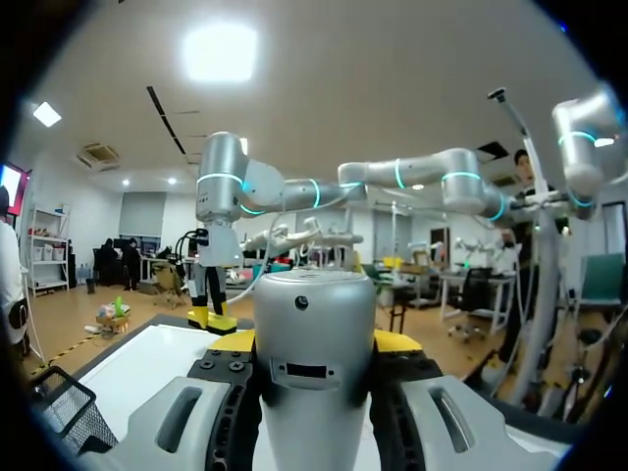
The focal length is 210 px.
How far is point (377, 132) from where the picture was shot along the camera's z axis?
2.42 m

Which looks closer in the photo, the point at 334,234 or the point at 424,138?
the point at 334,234

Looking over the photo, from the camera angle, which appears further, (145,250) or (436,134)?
(145,250)

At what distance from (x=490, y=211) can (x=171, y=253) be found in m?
5.35

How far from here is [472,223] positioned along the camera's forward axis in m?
3.88

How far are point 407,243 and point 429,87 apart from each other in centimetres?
396.7

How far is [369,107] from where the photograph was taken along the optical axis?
1928mm

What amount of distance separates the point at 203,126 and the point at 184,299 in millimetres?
3115

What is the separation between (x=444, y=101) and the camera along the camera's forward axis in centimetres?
152.9

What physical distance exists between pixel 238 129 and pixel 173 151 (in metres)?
1.39

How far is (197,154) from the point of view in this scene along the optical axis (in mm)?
2894

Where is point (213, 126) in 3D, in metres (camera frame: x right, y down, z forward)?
(-1.428, -1.579, 2.222)

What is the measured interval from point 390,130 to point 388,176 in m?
2.21

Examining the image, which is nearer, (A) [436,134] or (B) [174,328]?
(B) [174,328]

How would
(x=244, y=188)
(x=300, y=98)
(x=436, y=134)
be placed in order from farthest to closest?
(x=436, y=134), (x=300, y=98), (x=244, y=188)

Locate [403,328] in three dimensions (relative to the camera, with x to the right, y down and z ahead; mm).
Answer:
(1200, 1213, 2607)

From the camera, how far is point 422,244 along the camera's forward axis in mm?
4441

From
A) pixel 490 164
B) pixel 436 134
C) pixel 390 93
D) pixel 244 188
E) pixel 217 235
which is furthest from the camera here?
pixel 490 164

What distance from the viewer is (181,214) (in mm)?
4197

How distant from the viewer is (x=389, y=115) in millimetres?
2008

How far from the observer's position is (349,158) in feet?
10.69

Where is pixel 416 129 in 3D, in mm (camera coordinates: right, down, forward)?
(1247, -1461, 2167)

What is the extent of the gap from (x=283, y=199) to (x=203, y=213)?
0.24m
